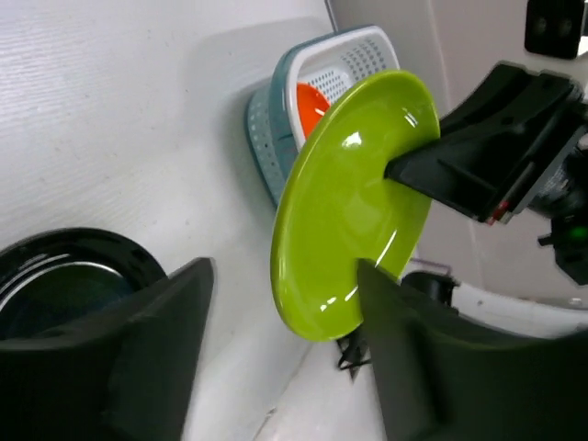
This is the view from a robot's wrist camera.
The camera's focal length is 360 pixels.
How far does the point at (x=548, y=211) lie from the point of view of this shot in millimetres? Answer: 284 mm.
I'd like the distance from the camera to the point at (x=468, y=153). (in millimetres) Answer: 229 mm.
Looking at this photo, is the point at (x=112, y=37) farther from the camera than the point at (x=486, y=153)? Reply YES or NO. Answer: YES.
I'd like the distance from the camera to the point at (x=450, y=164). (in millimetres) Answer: 228 mm.
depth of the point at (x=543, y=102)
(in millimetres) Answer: 213 mm.
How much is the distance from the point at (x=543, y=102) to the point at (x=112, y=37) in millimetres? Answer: 321 mm.
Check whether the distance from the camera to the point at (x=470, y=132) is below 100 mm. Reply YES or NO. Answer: NO.
